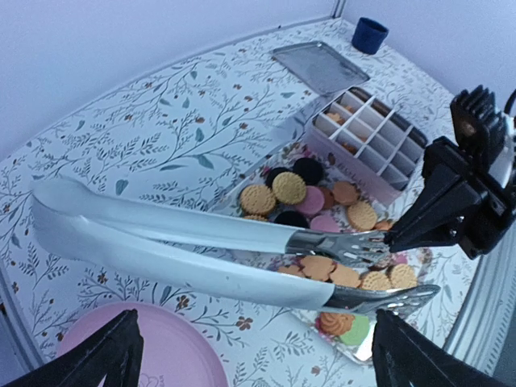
Robot, how far are your fingertips from the pink plate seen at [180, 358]?
Options: 70.2 cm | 39.9 cm | 22.6 cm | 123.5 cm
22.6 cm
Robot, how far are your fingertips from the flowered tray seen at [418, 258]?
Options: 79.8 cm | 37.1 cm
37.1 cm
